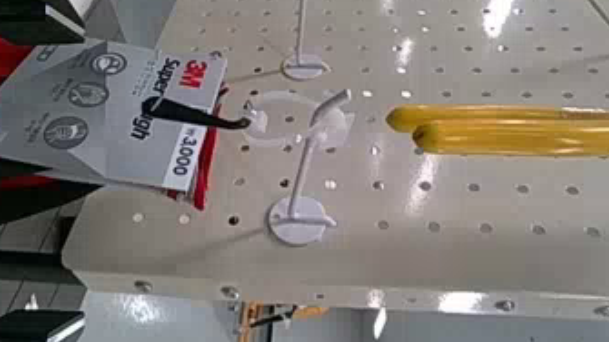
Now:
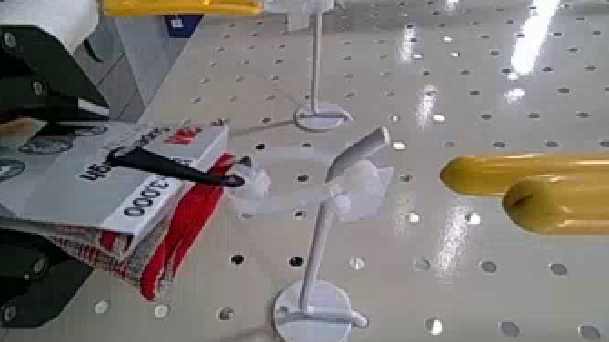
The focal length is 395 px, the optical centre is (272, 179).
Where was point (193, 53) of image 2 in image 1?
[188, 3]
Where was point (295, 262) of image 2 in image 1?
[284, 184]
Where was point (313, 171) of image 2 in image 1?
[297, 114]
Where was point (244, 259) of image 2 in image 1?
[245, 181]
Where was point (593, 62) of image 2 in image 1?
[532, 23]
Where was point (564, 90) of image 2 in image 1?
[504, 48]
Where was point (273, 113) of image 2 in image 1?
[263, 63]
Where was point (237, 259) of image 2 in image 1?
[240, 181]
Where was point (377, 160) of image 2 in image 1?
[347, 108]
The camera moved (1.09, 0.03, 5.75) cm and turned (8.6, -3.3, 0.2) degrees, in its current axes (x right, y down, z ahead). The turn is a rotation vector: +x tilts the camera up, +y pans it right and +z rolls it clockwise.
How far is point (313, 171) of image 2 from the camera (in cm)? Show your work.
In image 1: (297, 114)
Lens distortion: small
Without the rotation = (297, 114) rotated by (-8.6, 3.3, -0.2) degrees = (319, 174)
Shift in x = 319 - 313 = 6 px, too small to triangulate
Depth by eye: about 23.4 cm
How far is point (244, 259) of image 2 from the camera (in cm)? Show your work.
In image 1: (245, 181)
Lens distortion: small
Without the rotation = (245, 181) rotated by (-8.6, 3.3, -0.2) degrees = (268, 241)
Shift in x = 268 - 244 = 24 px
Pixels from centre = 268 - 272 = -4 px
Depth = (focal length * move right - pixels from centre * move ahead) / shift = (395 * 1.09 - (-4) * 5.75) / 24 = (430.55 - (-23)) / 24 = 453.55 / 24 = 18.9 cm
